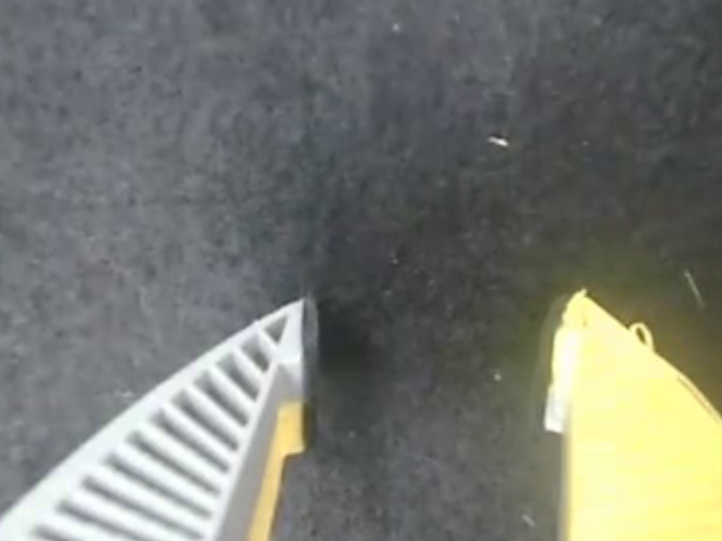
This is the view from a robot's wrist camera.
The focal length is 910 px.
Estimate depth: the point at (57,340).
~12.3 cm.
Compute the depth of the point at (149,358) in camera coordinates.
~12.3 cm.
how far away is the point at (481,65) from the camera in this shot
~10.9 cm.
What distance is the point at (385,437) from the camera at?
~12.7 cm.
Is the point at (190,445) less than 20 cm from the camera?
Yes.
